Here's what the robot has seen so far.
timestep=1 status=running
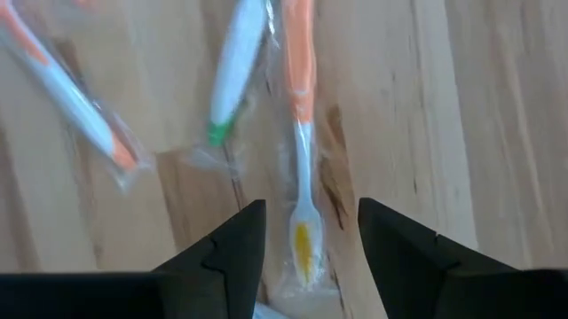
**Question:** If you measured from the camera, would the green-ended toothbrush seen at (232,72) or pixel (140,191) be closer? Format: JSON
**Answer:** {"estimate": "green-ended toothbrush seen at (232,72)"}

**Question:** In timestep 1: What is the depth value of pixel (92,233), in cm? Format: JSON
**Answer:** {"estimate_cm": 14.7}

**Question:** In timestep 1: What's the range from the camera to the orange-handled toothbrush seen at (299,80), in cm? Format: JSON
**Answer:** {"estimate_cm": 11.8}

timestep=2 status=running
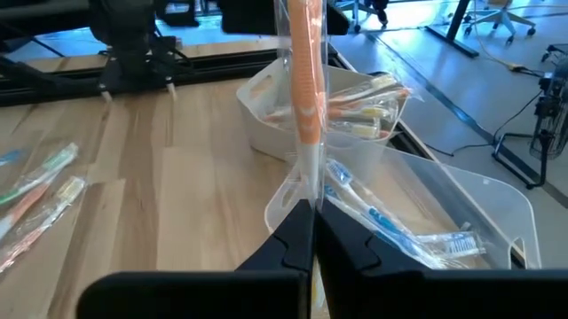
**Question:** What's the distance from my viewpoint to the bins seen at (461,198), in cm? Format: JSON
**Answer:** {"estimate_cm": 28.6}

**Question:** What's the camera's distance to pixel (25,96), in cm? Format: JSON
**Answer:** {"estimate_cm": 46.9}

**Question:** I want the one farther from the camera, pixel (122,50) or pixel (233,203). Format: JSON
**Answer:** {"estimate": "pixel (122,50)"}

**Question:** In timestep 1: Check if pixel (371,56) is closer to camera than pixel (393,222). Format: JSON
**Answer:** {"estimate": false}

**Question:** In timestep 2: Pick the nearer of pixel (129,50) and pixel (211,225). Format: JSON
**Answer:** {"estimate": "pixel (211,225)"}

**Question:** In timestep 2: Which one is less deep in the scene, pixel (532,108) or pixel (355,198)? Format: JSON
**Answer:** {"estimate": "pixel (355,198)"}

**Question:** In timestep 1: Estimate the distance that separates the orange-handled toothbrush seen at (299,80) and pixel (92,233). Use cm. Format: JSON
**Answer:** {"estimate_cm": 13.1}

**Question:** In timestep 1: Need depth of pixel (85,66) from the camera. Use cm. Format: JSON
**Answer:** {"estimate_cm": 13.8}

